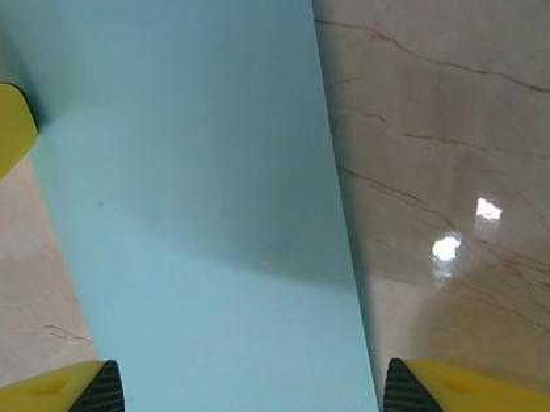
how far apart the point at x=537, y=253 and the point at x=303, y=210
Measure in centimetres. approximately 4 cm
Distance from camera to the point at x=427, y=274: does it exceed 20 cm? no
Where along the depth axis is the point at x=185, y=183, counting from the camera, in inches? approximately 4 in
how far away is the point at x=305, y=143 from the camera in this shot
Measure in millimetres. approximately 93 mm
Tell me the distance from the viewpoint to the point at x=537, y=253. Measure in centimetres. approximately 8 cm
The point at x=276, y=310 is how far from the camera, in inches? approximately 5 in
